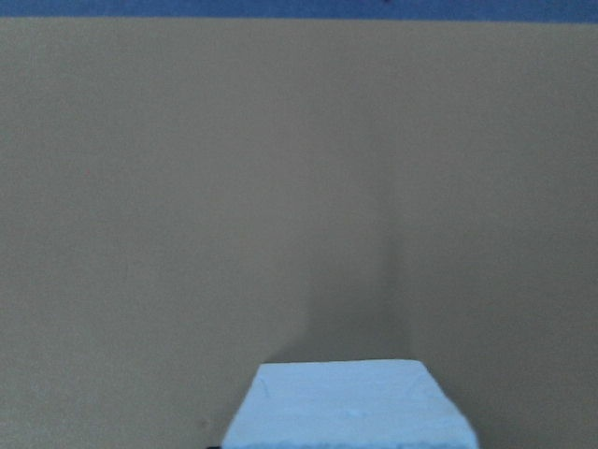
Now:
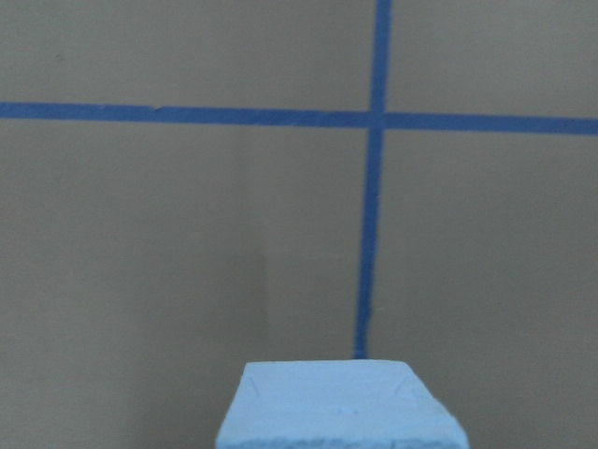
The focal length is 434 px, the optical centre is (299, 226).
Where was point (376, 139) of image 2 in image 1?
out of view
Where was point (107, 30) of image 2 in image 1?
out of view
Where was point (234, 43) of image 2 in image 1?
out of view
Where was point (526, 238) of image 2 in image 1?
out of view
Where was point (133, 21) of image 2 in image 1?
out of view
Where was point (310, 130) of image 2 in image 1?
out of view
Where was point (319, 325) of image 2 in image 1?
out of view
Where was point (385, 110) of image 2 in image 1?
out of view
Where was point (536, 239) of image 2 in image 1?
out of view
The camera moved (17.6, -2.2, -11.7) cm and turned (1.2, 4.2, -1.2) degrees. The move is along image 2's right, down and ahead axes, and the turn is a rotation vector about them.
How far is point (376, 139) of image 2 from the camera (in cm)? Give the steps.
In image 1: out of view, so can't triangulate
Depth by eye: about 28.3 cm
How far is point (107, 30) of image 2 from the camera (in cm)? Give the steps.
In image 1: out of view, so can't triangulate
Depth by eye: about 28.4 cm
